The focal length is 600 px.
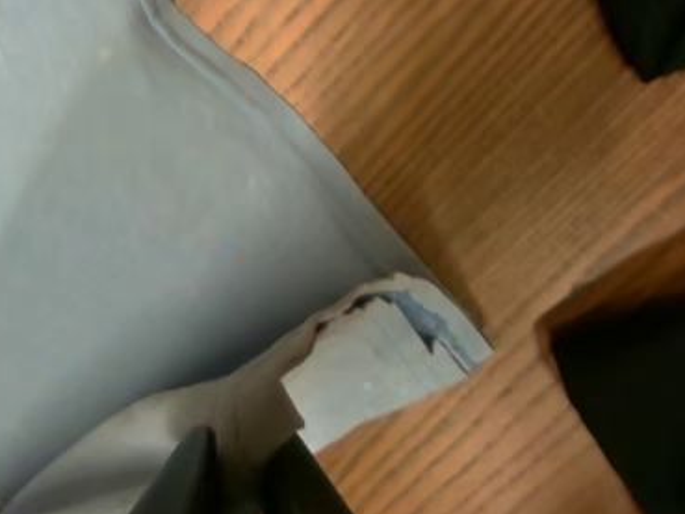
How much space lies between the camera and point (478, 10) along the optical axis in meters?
0.214

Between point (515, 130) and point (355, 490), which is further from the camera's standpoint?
point (355, 490)

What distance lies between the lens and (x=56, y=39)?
21.8 cm

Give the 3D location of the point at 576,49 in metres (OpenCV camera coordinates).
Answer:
(0.078, -0.071, 0.218)

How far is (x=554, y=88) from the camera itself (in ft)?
0.729

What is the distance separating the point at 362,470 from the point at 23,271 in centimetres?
17.6

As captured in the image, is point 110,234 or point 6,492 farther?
point 6,492

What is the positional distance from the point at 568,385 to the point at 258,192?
0.457 ft

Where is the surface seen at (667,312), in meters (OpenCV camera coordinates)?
(0.114, 0.020, 0.237)

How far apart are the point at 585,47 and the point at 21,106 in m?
0.212

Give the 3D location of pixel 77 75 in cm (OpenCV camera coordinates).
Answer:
(-10.5, -7.2, 22.2)

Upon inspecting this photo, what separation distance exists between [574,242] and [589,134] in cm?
4.0

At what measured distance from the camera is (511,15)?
21.5 centimetres

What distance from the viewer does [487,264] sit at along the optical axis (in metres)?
0.244

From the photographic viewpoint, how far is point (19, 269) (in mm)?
250

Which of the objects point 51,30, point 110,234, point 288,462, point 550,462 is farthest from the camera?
point 550,462

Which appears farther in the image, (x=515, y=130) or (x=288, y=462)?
(x=515, y=130)

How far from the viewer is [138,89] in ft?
0.735

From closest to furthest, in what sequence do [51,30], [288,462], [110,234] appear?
[288,462]
[51,30]
[110,234]

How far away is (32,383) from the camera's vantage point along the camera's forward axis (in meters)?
0.268

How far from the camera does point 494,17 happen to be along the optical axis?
215 mm

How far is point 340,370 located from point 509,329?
0.224 feet

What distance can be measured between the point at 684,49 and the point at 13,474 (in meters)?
0.336
